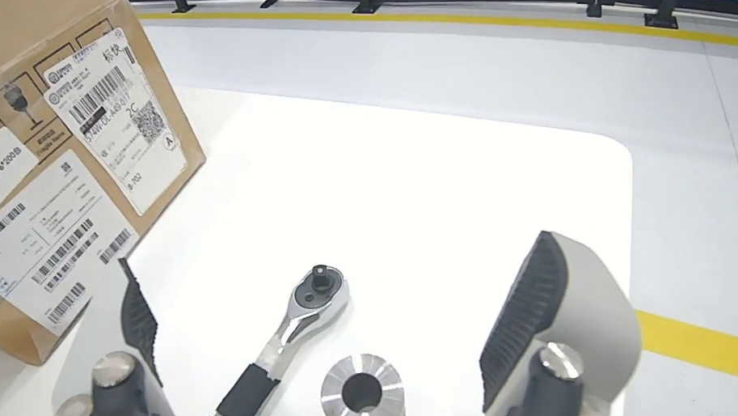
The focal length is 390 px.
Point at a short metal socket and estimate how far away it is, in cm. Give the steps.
Position in the image: (362, 407)
Edges: (322, 409), (404, 405)
Size in the image = √((404 - 322)² + (409 - 405)²) = 82 px
Physical size ≈ 3.7 cm
Distance from the camera = focal length · physical size / size in the image = 390 · 3.7 / 82 = 17.6 cm
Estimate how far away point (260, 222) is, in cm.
33.0
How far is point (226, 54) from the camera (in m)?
2.150
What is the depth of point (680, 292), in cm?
86.9
